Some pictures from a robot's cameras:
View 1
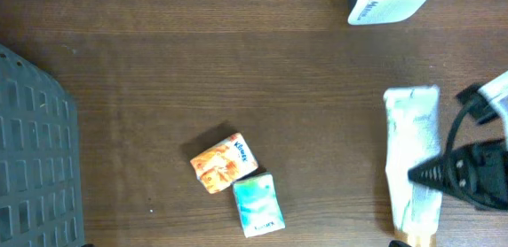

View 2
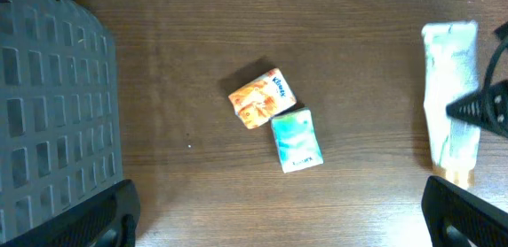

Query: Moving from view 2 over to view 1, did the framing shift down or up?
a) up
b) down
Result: a
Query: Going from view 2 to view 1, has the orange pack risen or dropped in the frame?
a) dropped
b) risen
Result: a
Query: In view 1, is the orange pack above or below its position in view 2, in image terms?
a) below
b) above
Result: a
